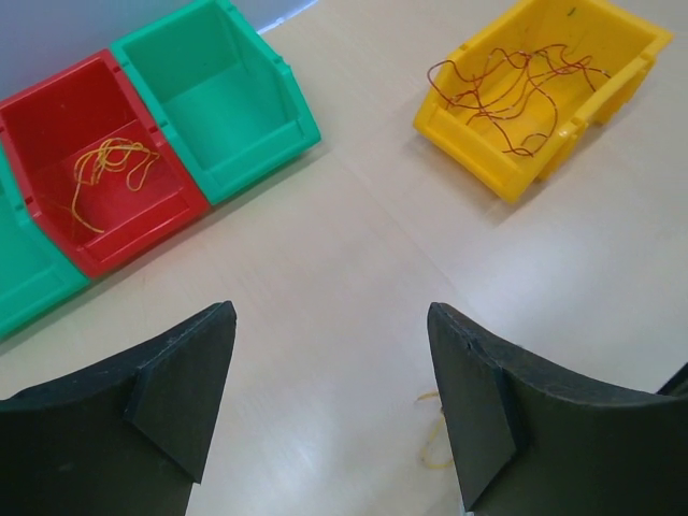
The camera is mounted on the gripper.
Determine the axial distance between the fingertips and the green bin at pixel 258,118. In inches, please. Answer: 12.4 inches or so.
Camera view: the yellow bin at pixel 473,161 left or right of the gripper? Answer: For the yellow bin at pixel 473,161, it's right.
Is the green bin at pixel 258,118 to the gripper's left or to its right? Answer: It's left for the green bin at pixel 258,118.
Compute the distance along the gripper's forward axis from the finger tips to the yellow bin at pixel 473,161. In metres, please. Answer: The yellow bin at pixel 473,161: 0.215 metres.
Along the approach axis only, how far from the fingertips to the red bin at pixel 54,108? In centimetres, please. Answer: The red bin at pixel 54,108 is 28.5 centimetres ahead.
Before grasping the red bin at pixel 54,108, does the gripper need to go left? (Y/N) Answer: Y
